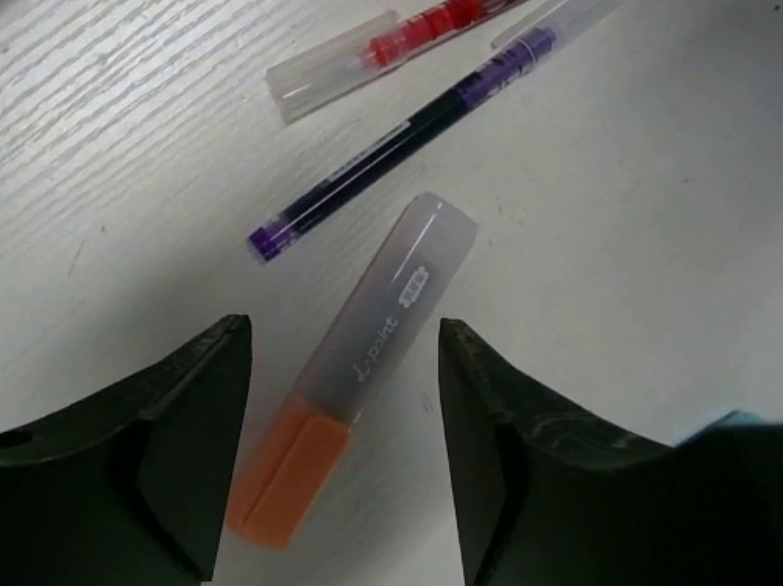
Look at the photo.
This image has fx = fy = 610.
The approach-axis offset between the TCP and the purple pen at (x=588, y=0) is 4.4 inches.
To bring the tool in line with the purple pen at (x=588, y=0), nudge it right.
The horizontal offset in the image from the tool tip to the orange marker at (x=284, y=476) is 0.7 inches left.
